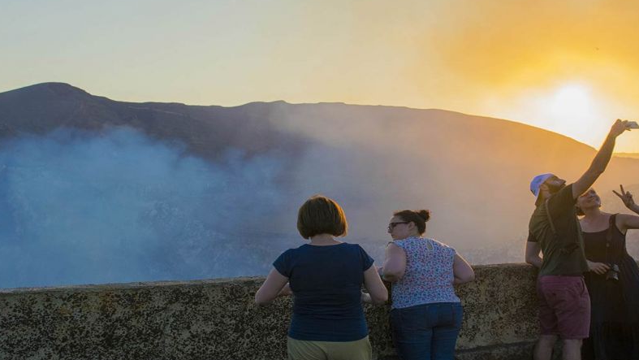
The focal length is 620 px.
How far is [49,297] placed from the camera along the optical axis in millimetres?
3015

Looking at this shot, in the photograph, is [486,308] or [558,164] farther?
[558,164]

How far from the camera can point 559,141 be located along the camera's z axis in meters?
50.3

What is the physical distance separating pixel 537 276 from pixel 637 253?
25.4m

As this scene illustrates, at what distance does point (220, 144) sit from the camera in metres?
38.0

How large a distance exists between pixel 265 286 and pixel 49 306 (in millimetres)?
1076

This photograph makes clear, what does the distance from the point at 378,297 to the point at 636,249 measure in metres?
27.3

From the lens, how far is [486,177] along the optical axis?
1648 inches

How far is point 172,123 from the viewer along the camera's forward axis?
3906cm

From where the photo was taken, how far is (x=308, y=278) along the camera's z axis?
2.77 meters

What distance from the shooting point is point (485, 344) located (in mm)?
4222

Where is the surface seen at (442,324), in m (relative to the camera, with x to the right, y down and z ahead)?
(0.68, 0.79, 3.36)

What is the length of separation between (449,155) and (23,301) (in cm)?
4306

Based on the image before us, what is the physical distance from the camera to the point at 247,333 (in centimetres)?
346

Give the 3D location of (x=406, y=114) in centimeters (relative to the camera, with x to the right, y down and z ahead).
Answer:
(711, -538, 5016)

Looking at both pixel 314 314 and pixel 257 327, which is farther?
pixel 257 327

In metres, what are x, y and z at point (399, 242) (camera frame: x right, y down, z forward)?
(0.44, 0.35, 3.40)

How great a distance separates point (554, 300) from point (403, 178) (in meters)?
36.0

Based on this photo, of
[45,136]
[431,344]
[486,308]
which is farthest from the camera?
[45,136]

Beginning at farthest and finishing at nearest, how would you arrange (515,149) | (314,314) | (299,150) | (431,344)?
(515,149)
(299,150)
(431,344)
(314,314)

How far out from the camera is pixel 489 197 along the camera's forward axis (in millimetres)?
38887

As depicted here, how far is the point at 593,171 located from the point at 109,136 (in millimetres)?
34539

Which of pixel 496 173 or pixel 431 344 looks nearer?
pixel 431 344
